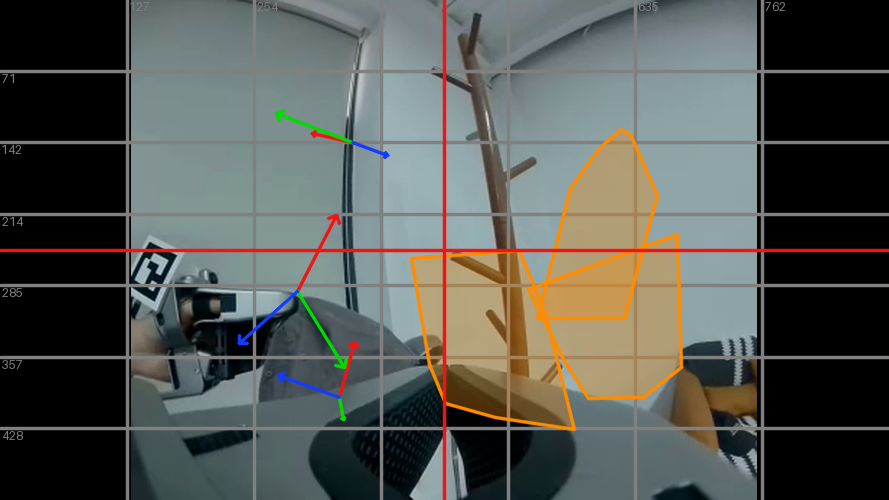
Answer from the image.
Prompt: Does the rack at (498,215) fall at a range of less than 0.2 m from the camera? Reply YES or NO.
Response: NO

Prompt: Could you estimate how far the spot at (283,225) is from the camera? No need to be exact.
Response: 0.63 m

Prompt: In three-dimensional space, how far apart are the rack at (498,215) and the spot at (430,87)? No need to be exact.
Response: 0.91 m

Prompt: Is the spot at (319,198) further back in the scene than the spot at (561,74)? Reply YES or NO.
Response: NO

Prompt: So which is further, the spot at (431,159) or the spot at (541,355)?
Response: The spot at (541,355)

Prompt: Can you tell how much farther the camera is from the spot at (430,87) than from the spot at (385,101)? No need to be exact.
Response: 0.19 m

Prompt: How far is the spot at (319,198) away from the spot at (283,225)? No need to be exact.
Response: 0.16 m

